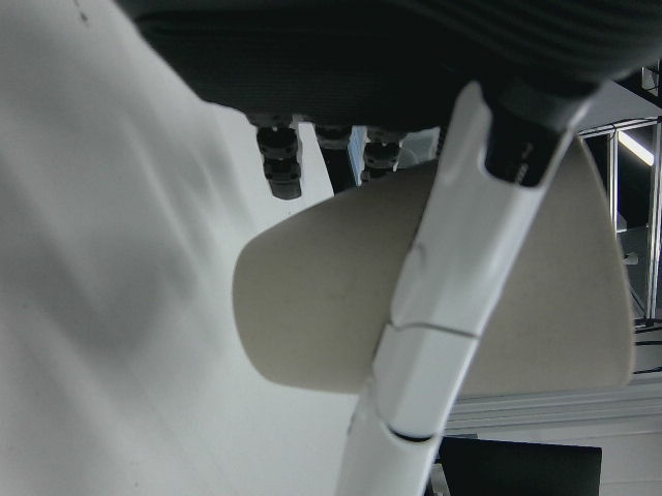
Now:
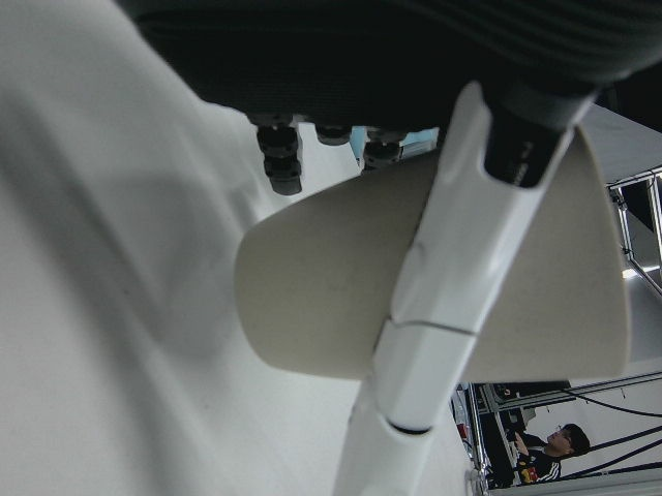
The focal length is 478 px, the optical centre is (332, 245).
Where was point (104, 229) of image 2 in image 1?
out of view
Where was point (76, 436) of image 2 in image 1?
out of view
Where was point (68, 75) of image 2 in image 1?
out of view
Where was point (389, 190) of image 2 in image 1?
moved
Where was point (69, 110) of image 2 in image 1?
out of view
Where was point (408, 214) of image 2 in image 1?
moved
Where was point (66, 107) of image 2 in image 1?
out of view
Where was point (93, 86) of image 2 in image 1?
out of view
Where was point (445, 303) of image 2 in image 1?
moved
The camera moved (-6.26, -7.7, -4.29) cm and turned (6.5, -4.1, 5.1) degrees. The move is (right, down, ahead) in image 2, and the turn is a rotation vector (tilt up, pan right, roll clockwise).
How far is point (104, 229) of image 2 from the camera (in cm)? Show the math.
In image 1: out of view, so can't triangulate
Depth ≈ 15.1 cm
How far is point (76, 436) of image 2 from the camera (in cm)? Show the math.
In image 1: out of view, so can't triangulate
Depth ≈ 12.1 cm
